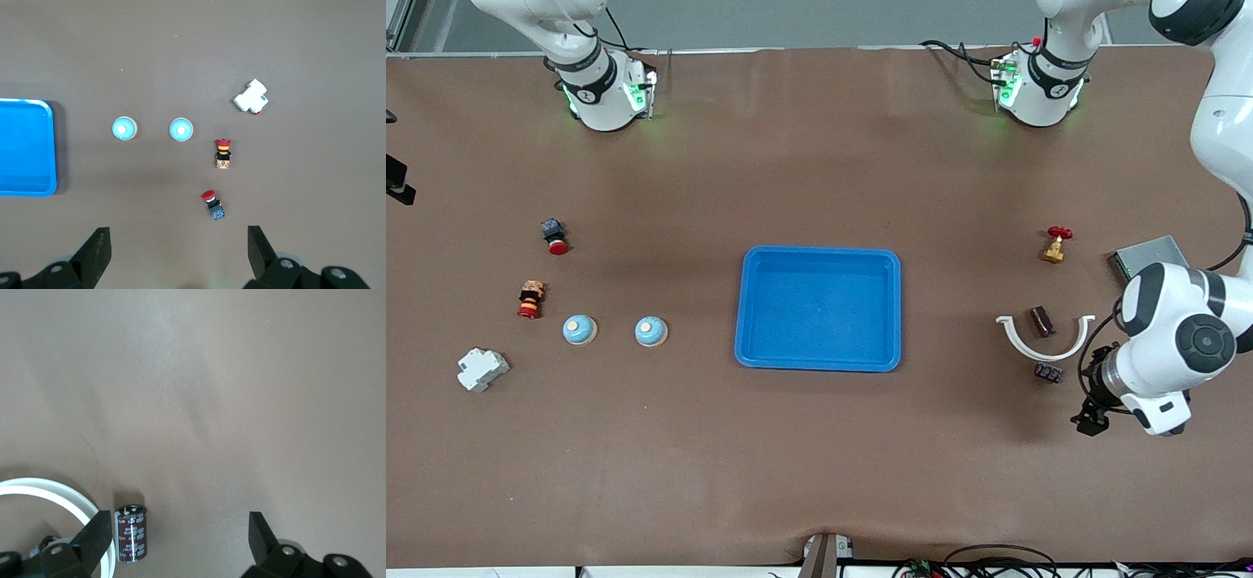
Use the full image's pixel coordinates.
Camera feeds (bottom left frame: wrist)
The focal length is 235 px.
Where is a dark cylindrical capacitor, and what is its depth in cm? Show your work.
Position in the image: (131, 533)
Edges: (129, 505), (132, 562)
Size in the image = √((132 − 129)² + (562 − 505)²) = 57 px
Real size ≈ 5.2 cm
Depth = focal length × real size / size in the image = 235 × 5.2 / 57 = 21.4 cm
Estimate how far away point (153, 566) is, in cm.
24.8
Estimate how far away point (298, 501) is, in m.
0.24
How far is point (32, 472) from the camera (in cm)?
23.3
